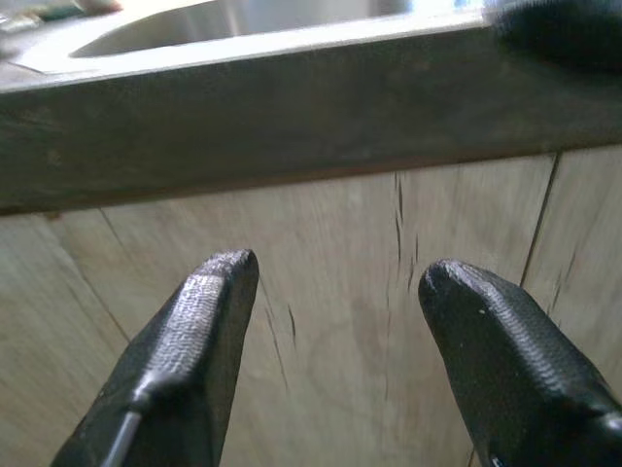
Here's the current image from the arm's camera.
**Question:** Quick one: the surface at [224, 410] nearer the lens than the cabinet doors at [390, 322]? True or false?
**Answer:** true

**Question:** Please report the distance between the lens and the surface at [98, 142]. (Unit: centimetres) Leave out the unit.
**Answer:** 24.8

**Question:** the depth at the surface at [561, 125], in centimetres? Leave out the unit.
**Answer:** 23.4

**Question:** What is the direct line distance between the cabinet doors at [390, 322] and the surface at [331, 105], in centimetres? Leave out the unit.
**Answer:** 22.5

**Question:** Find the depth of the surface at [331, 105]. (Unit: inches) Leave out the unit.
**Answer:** 9.0

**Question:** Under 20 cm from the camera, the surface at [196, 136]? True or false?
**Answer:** false

